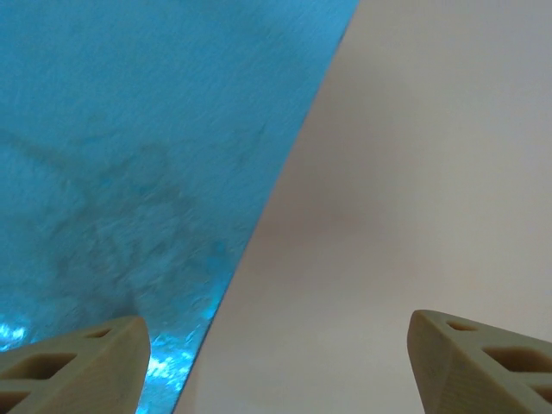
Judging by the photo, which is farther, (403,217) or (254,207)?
(403,217)

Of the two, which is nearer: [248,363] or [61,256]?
[61,256]

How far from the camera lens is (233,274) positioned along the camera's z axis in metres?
0.110

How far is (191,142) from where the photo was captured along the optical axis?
101 mm

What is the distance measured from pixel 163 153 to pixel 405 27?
0.323ft

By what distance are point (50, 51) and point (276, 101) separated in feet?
0.209

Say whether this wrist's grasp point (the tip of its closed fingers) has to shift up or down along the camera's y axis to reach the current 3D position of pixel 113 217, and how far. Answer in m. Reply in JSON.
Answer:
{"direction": "up", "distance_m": 0.031}

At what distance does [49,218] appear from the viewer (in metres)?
0.090

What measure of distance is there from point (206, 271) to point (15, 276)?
0.051 meters

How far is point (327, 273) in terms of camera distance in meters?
0.122

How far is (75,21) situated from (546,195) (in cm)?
20.1

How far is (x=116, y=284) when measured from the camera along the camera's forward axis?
0.323 ft

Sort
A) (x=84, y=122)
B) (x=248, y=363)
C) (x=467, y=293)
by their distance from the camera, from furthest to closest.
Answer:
(x=467, y=293)
(x=248, y=363)
(x=84, y=122)

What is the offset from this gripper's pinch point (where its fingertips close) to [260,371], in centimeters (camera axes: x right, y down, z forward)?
(-0.5, 2.4, 2.3)

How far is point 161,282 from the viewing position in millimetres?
103

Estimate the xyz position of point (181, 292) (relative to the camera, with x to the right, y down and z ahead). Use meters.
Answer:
(-0.028, 0.028, 0.105)

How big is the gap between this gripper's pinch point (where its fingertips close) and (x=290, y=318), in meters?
0.026

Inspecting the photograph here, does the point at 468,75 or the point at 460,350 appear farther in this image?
the point at 468,75

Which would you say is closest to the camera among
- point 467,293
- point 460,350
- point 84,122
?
point 460,350

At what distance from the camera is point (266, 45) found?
0.347 feet

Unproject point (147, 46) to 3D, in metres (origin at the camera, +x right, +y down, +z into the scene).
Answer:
(-0.036, -0.045, 0.094)

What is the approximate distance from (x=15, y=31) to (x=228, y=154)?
0.204 feet

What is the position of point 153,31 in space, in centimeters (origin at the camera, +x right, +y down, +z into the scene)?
(-3.4, -4.9, 9.5)

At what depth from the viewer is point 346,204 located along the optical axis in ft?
0.400

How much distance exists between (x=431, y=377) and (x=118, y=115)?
107mm

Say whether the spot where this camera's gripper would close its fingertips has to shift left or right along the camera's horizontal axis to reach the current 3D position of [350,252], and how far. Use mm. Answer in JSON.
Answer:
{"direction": "right", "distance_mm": 28}

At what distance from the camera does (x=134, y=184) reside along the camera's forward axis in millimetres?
97
